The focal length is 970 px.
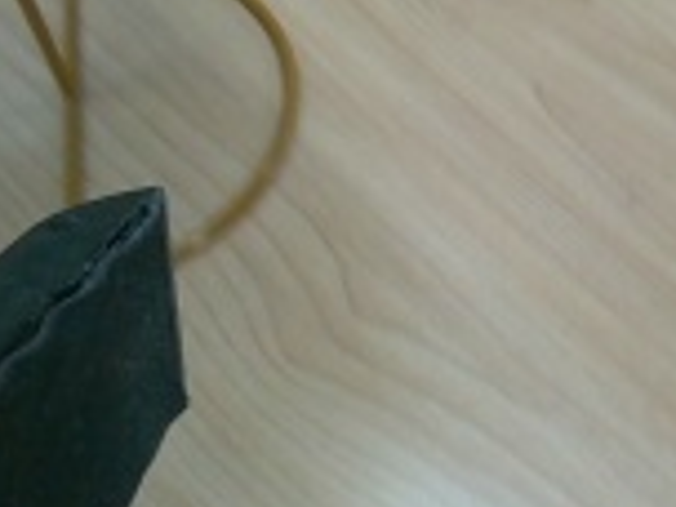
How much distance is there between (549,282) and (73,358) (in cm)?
24.6

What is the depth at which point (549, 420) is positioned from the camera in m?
0.286

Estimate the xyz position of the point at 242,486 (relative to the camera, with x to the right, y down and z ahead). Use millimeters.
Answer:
(-25, 64, 283)

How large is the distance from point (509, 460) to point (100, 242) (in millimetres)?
216

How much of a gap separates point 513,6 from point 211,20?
116 mm

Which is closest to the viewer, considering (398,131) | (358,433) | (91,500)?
(91,500)

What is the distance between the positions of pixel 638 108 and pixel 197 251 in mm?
163

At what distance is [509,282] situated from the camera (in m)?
0.310

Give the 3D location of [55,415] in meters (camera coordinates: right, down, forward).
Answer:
(-0.020, 0.012, 0.076)

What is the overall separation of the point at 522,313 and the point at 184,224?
113mm

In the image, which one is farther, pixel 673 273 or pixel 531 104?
pixel 531 104

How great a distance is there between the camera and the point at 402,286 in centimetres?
31.1

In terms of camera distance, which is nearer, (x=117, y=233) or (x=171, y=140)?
(x=117, y=233)

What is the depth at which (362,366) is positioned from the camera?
0.299 meters

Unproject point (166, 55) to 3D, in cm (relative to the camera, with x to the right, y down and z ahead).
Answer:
(-6.2, -7.3, 36.5)

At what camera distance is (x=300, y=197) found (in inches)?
13.00

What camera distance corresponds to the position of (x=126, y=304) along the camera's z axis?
0.087 metres

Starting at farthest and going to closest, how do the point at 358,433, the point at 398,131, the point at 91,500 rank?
the point at 398,131, the point at 358,433, the point at 91,500

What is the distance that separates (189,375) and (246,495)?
0.041 metres

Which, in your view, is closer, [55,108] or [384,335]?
[384,335]

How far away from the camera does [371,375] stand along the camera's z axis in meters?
0.297

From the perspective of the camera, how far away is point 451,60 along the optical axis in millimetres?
357

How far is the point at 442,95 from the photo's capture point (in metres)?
0.349
